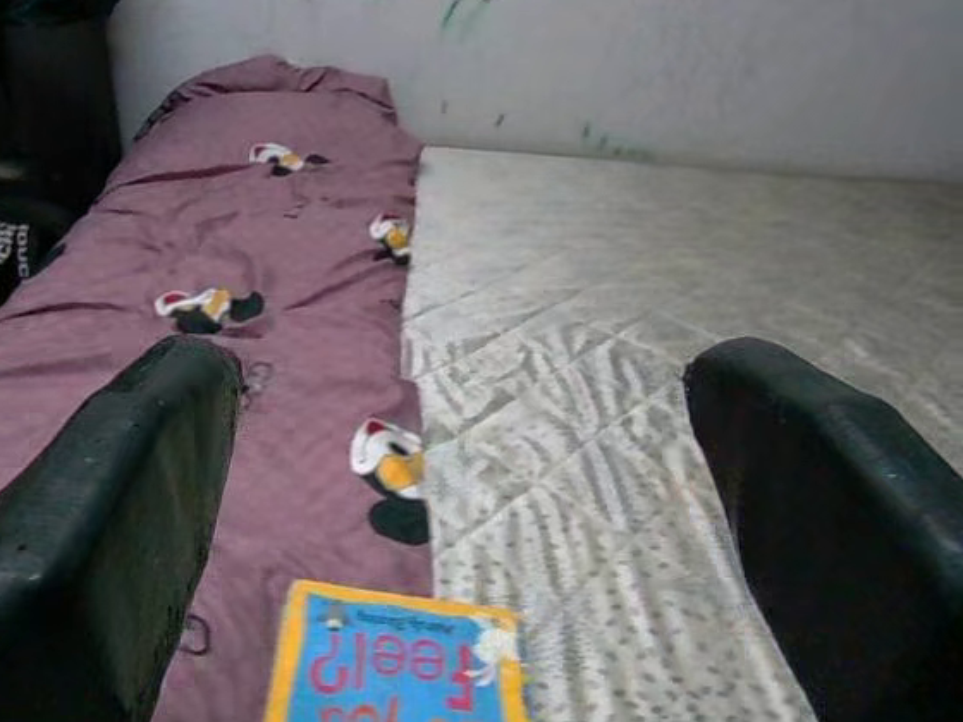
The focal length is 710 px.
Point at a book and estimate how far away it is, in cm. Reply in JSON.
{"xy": [396, 673], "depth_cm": 44.8}
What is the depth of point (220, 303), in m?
0.801
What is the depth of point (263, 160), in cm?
118.3
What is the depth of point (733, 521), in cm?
9.4
